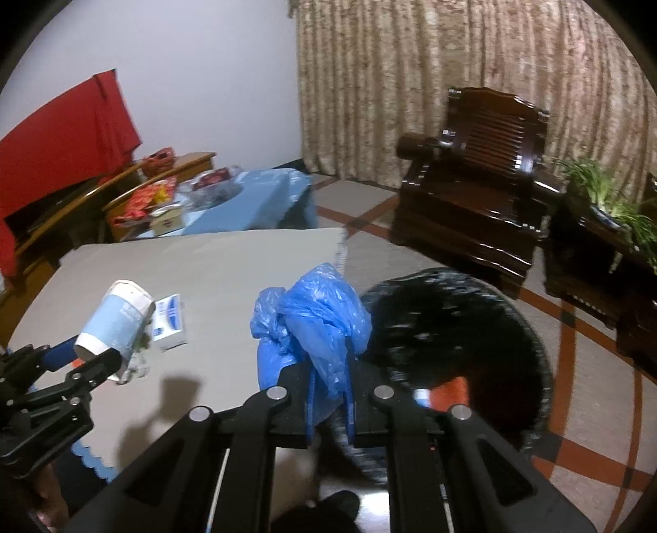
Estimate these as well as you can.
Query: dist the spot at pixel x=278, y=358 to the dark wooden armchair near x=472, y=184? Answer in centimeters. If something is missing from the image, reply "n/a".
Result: 163.1
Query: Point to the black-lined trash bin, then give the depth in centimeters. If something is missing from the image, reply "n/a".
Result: x=513, y=311, 32.4 centimetres
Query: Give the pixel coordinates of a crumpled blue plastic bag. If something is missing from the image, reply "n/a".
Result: x=316, y=315
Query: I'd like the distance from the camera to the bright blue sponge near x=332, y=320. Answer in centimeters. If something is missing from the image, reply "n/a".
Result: n/a
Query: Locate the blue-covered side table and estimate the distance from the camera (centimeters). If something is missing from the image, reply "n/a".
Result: x=246, y=201, 80.5 centimetres
